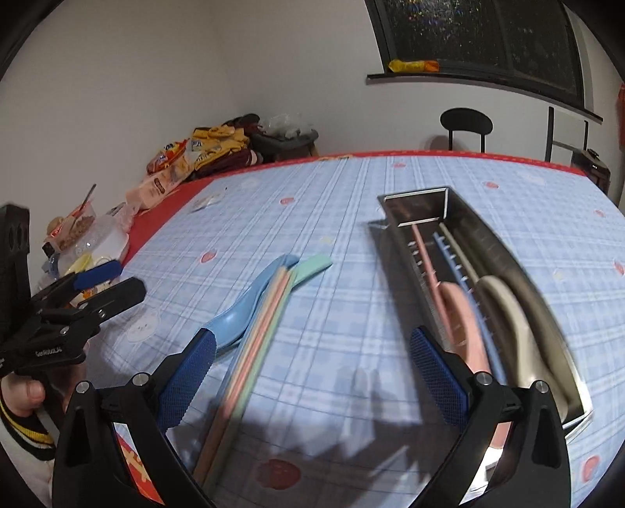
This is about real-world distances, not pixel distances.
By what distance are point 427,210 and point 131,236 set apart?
67.8 centimetres

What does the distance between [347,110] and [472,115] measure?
622 millimetres

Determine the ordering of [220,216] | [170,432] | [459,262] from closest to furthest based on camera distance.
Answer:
1. [170,432]
2. [459,262]
3. [220,216]

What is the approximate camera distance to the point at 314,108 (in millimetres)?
1084

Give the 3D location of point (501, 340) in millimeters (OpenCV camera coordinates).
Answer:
(153, 65, 140)

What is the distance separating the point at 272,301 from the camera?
0.206 m

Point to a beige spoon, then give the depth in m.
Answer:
(512, 312), 0.131 m

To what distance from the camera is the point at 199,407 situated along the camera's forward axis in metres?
0.160

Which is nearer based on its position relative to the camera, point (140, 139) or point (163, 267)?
point (163, 267)

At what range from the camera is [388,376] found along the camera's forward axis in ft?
0.503

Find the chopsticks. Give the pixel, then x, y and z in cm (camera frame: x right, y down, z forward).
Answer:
[265,312], at (-3.8, 4.5, 19.8)

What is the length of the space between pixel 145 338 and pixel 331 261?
243 mm

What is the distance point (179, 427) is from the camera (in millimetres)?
145

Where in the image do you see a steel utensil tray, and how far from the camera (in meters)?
[504, 250], 0.158 meters

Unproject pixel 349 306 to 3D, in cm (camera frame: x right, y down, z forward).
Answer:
(3.5, 4.2, 21.1)

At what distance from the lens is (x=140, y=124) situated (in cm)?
64.6

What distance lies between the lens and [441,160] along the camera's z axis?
16.09 inches

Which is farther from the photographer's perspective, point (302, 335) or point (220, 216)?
point (220, 216)

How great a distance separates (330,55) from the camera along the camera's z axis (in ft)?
2.849

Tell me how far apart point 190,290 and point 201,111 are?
1085 mm

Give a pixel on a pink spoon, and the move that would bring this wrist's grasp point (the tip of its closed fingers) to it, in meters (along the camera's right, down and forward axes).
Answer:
[453, 305], offset (0.110, -0.001, 0.033)
